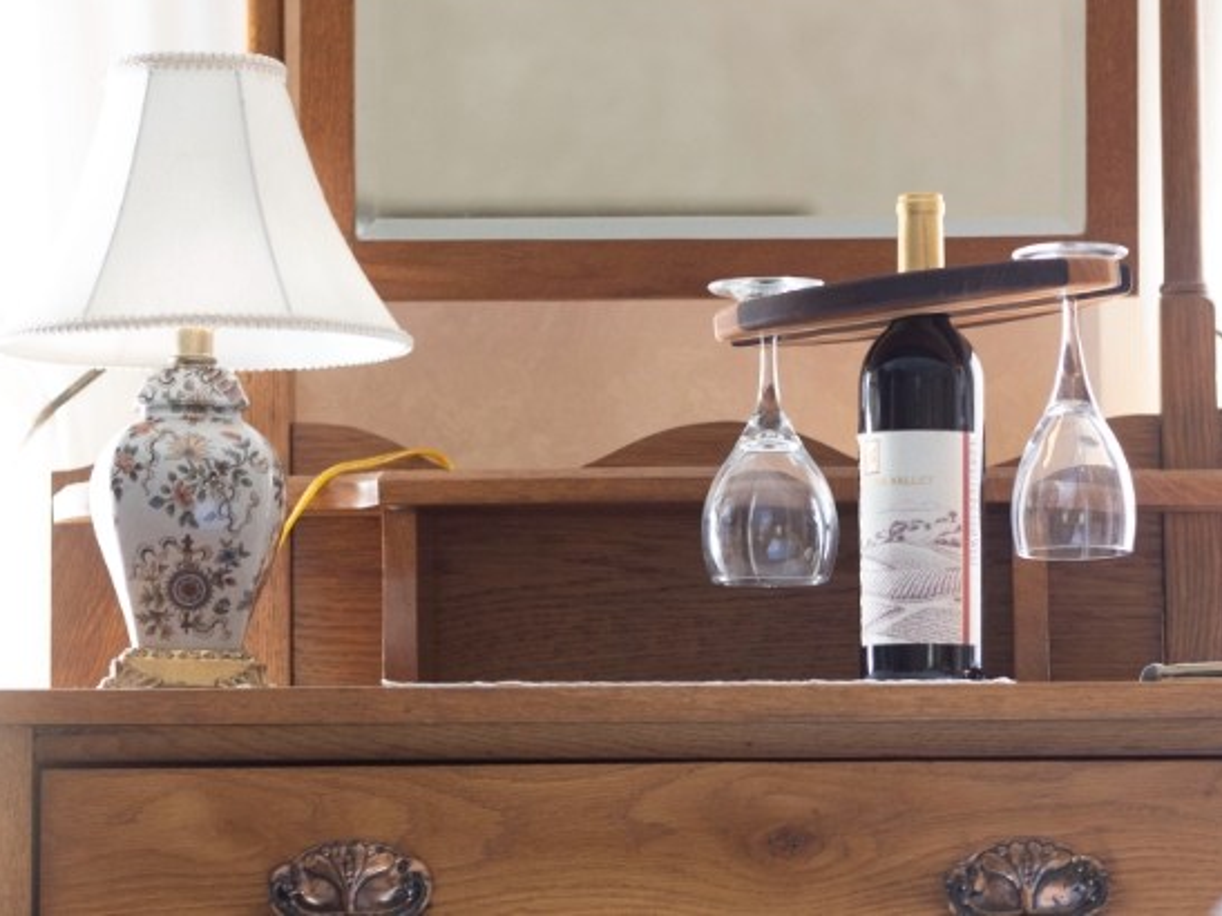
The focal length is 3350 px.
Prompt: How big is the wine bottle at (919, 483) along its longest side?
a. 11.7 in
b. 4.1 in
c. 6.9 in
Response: a

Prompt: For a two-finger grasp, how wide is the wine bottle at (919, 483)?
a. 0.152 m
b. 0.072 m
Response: b

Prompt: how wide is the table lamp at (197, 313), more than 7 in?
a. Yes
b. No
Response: a

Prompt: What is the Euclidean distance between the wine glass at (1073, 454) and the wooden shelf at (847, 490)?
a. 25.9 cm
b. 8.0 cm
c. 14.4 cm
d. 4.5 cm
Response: a

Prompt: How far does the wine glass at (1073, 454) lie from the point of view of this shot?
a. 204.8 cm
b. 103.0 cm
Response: a

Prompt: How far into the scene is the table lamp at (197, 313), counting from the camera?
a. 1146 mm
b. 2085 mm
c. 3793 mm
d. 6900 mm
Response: b

